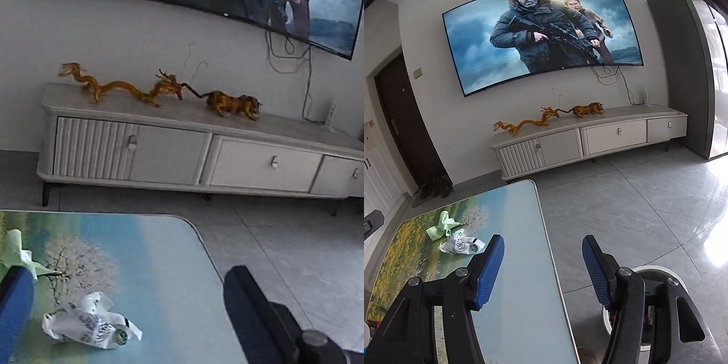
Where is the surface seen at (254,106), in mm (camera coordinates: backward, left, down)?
(-1451, -325, -329)

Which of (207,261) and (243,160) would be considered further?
(243,160)

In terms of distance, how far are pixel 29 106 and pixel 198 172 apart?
752 millimetres

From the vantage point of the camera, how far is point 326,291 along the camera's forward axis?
120.8 centimetres

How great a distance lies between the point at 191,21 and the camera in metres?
1.318

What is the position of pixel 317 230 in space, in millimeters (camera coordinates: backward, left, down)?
(-1602, -683, 237)

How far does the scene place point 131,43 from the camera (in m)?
1.284

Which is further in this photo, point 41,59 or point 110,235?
point 41,59

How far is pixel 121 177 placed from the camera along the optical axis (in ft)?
4.169

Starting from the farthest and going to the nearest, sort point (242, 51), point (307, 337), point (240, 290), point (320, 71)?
point (320, 71) → point (242, 51) → point (240, 290) → point (307, 337)

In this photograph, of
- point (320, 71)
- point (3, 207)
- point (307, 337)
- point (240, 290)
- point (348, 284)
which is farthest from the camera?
point (320, 71)

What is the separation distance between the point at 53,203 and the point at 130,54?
67.9 centimetres

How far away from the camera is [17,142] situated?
1.353 meters

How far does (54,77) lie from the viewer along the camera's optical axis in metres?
1.259

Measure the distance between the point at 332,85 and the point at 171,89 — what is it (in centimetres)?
98.2

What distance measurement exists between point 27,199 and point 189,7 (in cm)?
100.3

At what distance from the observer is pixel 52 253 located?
40.2 centimetres

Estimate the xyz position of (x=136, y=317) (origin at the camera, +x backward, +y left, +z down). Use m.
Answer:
(-0.352, 0.047, 0.150)

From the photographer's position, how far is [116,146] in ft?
3.927

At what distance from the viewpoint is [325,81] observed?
5.531 feet

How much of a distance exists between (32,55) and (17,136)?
362mm

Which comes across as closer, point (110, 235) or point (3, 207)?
point (110, 235)

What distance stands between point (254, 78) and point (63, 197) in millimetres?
1033
